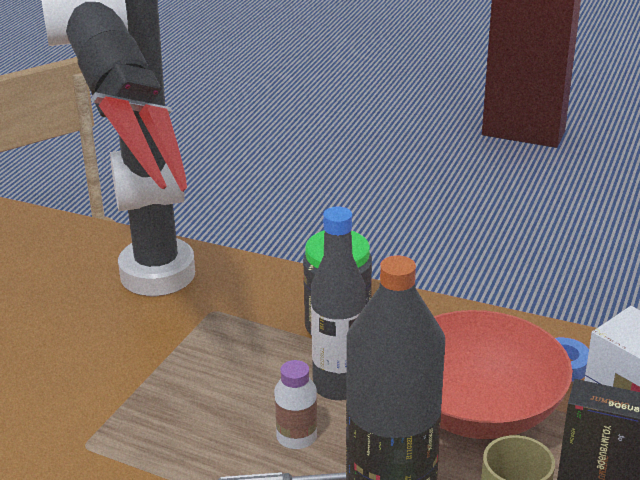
Q: Camera-to-bowl at pixel 499,374 range, in metres? Round it. Leave out the unit.
A: 1.3
Q: Along the camera's viewing axis, how much farther is the spot at pixel 350,144 than the bottle at pixel 296,406, in metres? Round it. Leave out the unit.
A: 2.6
Q: Tell me the distance between the camera and the spot at pixel 157,191. Use metres. Round it. Leave out the unit.
A: 1.4
Q: What's the z-distance of the spot at pixel 123,265 from the camera, in metres? Round it. Leave out the unit.
A: 1.4
Q: Any idea how far the bottle at pixel 296,406 is from the bowl at pixel 499,374, in metres? Round it. Leave out the unit.
A: 0.3
Q: whether the spot at pixel 132,70 is farther from the viewer than the spot at pixel 426,293
A: No
Q: At what distance from the camera does the spot at pixel 504,301 appear, in metres? Round it. Leave out the unit.
A: 3.0
